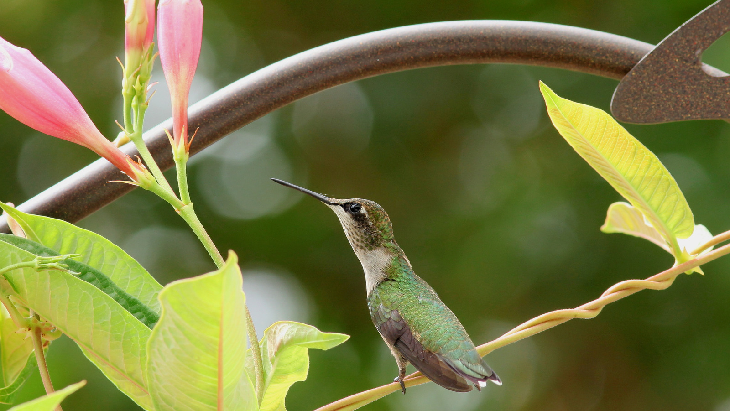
Query: Tell me how far into the scene the yellow-green leaf at (x=623, y=165) sits, measured from the camera. [centimeters]
Result: 18.6
Query: Estimate the distance between the camera and the point at (x=415, y=318). [centimeters]
Result: 25.8
Query: So how far away from us is the point at (x=65, y=205) in this picture? [centimeters]
Result: 18.3
Query: Are the camera and the point at (x=185, y=334) less than 30 centimeters apart? True or false?
Result: True.
Query: If I'm looking through this camera, how far away is the point at (x=548, y=35)? [centimeters]
Result: 20.7
Query: Not the pixel distance, the real one: how far is the point at (x=185, y=334) from the yellow-green leaf at (x=623, y=165)? [centimeters]
Result: 11.8
Query: Can you measure the point at (x=548, y=35) to the point at (x=415, y=318)? [centimeters]
Result: 10.7
